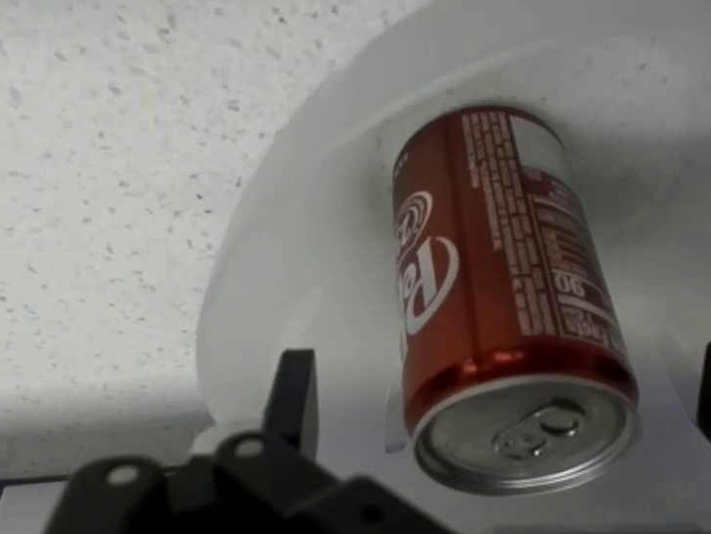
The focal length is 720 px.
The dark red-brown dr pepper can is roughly 5 cm across.
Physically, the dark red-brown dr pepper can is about 11 cm in length.
